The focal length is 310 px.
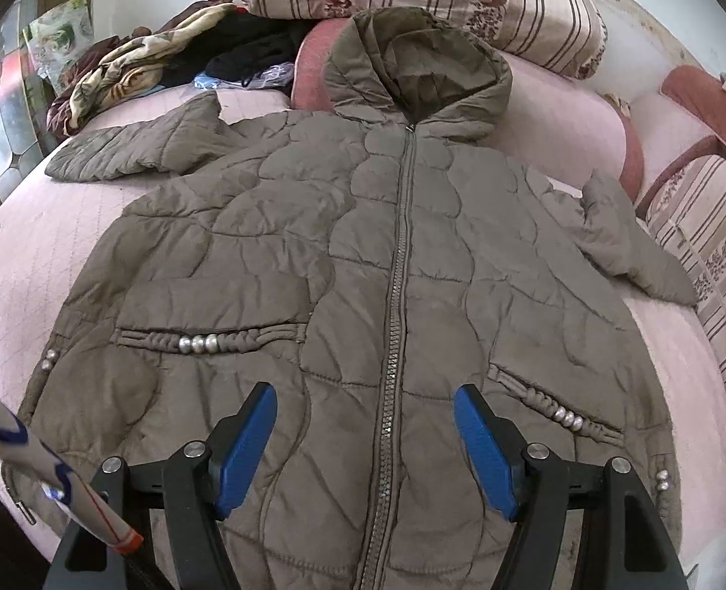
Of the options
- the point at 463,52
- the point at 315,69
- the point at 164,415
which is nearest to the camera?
the point at 164,415

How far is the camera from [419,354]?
193mm

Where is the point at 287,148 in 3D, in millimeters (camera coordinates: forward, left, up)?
(335, 90, 175)

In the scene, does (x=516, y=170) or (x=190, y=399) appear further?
(x=516, y=170)

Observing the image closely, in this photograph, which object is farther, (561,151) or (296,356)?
(561,151)

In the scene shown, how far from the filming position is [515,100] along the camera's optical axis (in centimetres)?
45.5

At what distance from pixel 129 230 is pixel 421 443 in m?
0.262

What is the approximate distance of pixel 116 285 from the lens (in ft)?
0.586

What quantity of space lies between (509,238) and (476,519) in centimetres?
26.3

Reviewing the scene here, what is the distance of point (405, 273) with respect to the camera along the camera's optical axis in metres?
0.238

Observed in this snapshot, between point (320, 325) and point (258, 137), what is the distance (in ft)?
1.000

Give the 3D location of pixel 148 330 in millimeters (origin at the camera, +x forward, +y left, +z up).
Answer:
(168, 140, -23)

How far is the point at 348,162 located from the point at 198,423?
301 millimetres

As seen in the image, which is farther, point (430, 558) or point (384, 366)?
point (384, 366)

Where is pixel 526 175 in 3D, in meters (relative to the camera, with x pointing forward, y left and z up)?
(0.402, -0.248, 0.183)

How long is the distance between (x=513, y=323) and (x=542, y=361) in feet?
0.125

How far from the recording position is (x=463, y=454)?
0.151 metres

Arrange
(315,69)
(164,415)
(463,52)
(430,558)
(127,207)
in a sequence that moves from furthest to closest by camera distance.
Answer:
(315,69) > (463,52) > (127,207) > (164,415) > (430,558)

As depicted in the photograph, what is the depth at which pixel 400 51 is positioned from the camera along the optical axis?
0.369 meters

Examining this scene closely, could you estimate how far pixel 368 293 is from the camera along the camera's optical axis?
216mm

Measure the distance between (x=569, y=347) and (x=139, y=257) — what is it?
351mm

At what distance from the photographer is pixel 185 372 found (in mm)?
158

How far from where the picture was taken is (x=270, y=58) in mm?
515
